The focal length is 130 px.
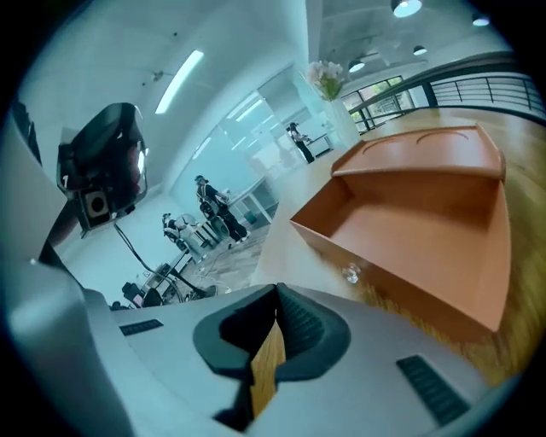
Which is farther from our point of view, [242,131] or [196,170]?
[196,170]

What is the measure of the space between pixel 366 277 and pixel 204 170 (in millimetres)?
3905

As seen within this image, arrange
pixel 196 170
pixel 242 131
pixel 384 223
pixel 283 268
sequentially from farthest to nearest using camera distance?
pixel 196 170
pixel 242 131
pixel 283 268
pixel 384 223

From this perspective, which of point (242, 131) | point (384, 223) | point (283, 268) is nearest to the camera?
point (384, 223)

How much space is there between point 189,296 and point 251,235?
5.231ft

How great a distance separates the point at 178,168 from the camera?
3251mm

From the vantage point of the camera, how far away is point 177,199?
3.881 metres

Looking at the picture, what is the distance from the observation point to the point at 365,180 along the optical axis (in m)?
0.176

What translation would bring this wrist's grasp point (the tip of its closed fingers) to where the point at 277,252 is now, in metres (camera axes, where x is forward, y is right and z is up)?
(0.169, 0.011, -0.020)

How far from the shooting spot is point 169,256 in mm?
3396

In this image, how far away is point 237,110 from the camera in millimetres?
2275

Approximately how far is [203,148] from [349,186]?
12.210 ft

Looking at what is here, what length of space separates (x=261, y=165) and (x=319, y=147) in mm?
2356

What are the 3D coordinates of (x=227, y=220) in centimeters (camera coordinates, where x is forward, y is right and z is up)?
(240.3, -93.6, -4.0)

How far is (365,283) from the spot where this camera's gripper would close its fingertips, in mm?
114

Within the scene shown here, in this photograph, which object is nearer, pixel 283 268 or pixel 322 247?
pixel 322 247

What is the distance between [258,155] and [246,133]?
1.844 feet

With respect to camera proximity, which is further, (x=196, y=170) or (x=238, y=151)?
(x=196, y=170)

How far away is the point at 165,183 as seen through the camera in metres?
3.631

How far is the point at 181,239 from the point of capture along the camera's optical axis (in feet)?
10.592

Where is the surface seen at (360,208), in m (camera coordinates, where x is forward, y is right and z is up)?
(0.213, 0.156, 0.018)

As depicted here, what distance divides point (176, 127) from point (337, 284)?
169.75 inches

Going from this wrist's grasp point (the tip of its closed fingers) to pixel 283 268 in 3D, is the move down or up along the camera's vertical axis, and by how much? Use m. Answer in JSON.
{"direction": "down", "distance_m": 0.038}

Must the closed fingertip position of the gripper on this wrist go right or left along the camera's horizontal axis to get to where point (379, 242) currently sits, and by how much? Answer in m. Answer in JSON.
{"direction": "right", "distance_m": 0.149}

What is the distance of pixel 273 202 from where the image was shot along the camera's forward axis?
3.264 m

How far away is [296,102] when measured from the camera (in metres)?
2.861

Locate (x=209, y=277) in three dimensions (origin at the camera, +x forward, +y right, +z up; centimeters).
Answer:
(217.5, -126.4, -113.0)
